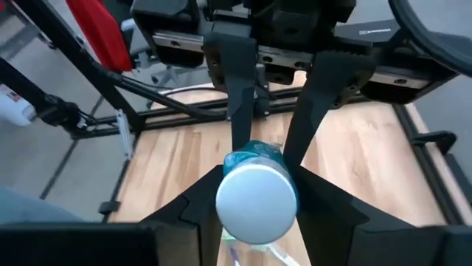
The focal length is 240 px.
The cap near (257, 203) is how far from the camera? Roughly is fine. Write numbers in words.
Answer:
Seven centimetres.
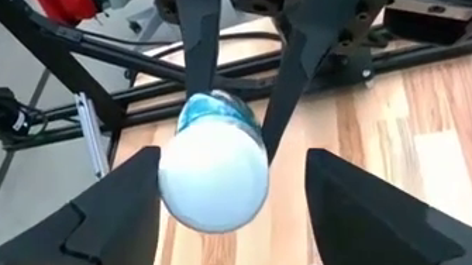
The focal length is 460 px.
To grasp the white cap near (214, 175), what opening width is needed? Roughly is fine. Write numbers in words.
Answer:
Two centimetres.
